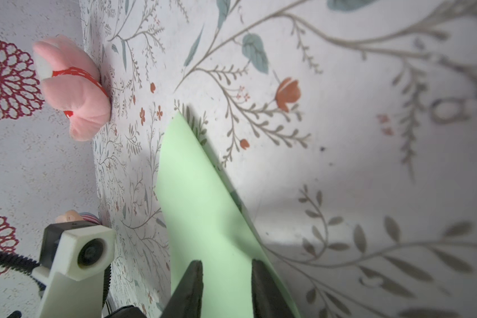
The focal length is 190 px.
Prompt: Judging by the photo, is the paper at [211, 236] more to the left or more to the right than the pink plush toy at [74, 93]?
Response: Right.

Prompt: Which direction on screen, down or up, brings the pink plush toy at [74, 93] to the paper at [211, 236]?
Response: Down.

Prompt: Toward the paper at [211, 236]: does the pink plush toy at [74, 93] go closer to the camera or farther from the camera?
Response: Closer.

